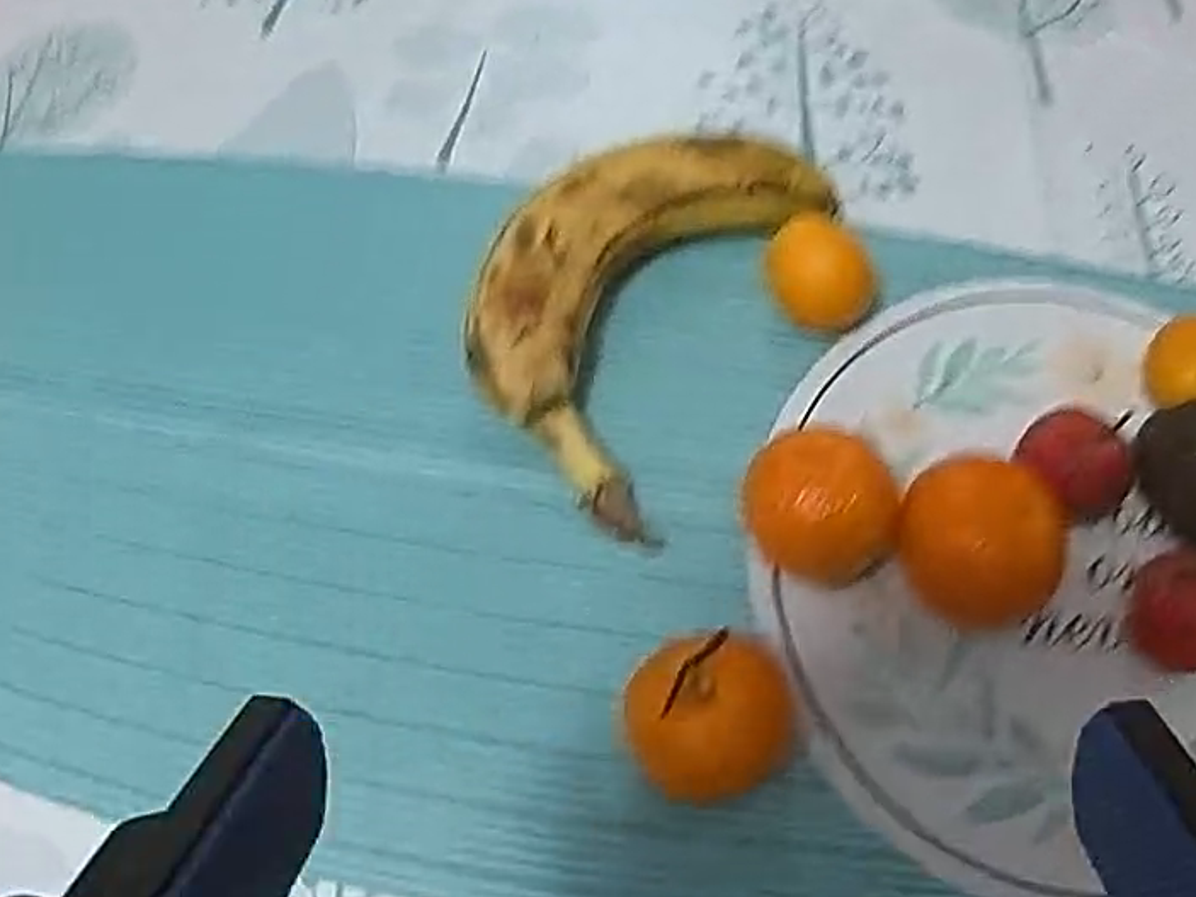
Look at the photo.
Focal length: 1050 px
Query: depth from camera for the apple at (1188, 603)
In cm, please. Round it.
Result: Close to 25 centimeters.
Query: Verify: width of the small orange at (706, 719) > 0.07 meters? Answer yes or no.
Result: No
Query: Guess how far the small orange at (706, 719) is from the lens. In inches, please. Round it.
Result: 9 inches.
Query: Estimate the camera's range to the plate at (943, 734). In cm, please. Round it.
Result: Around 26 centimeters.
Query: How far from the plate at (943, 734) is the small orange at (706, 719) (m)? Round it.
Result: ~0.07 meters
